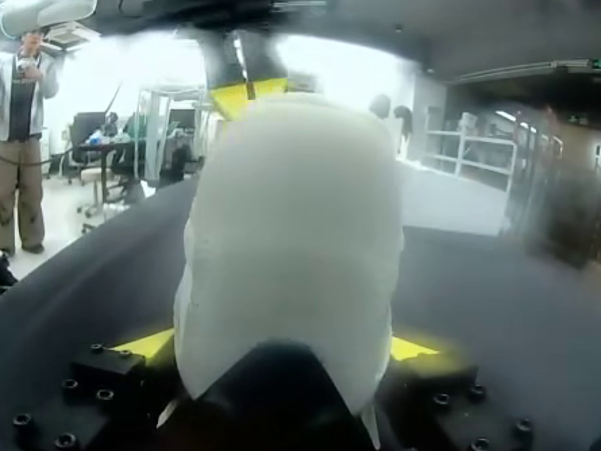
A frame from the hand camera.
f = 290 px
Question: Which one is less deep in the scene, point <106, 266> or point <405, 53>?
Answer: point <106, 266>

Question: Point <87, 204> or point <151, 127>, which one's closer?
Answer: point <151, 127>

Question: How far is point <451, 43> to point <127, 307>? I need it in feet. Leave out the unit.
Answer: 17.3

